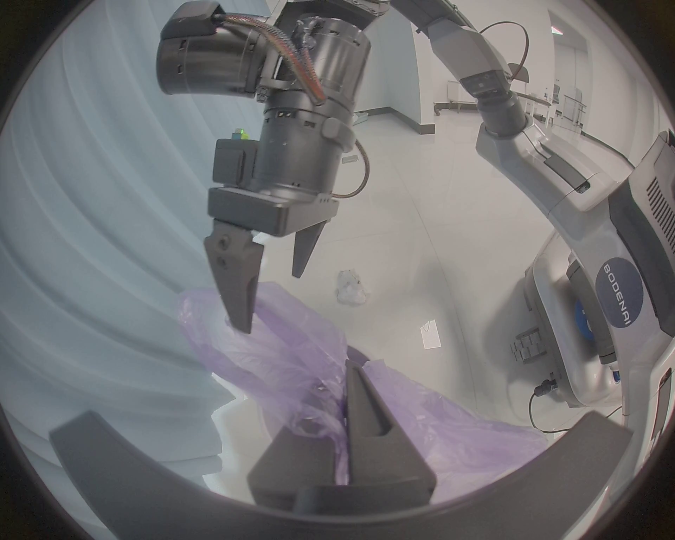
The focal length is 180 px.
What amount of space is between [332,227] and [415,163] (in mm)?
732

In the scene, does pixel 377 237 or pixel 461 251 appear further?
pixel 377 237

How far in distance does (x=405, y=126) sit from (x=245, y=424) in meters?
2.446

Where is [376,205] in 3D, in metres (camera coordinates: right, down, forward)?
(0.191, -0.315, 0.829)

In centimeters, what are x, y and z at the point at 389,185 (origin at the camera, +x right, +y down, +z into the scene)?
(28.3, -46.9, 90.6)

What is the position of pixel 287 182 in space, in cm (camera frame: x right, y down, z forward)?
(-2.8, -5.1, 9.5)

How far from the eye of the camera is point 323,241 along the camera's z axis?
2.565 ft

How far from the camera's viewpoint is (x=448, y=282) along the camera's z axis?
1.757ft

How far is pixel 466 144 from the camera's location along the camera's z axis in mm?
1046

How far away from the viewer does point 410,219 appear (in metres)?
0.729

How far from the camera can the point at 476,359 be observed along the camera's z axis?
390mm

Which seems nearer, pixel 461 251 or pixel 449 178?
pixel 461 251

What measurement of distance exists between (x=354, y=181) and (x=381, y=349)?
3.016 ft

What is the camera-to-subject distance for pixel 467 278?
52.3 cm

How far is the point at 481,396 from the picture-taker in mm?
334

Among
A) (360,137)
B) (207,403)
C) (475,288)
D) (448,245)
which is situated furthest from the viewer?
(360,137)

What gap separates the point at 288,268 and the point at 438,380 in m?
0.661

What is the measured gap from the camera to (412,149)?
1119 millimetres

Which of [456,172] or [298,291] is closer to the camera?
[298,291]

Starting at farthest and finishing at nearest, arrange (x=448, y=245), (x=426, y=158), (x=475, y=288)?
1. (x=426, y=158)
2. (x=448, y=245)
3. (x=475, y=288)

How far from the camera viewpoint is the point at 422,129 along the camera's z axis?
1.253 meters

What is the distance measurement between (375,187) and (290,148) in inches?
37.19

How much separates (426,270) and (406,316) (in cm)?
18.2
